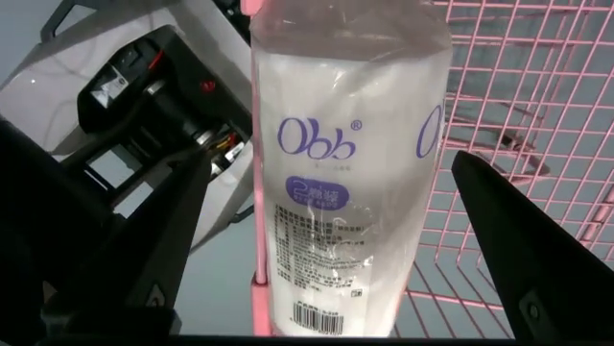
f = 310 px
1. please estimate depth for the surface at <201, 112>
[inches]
27.3 inches.
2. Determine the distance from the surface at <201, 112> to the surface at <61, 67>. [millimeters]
277 millimeters.
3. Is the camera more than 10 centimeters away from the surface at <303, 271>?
Yes.
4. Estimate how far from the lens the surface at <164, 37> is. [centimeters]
60.9 centimeters.
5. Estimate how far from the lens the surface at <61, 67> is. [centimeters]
62.8 centimeters.
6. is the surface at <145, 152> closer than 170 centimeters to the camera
Yes.
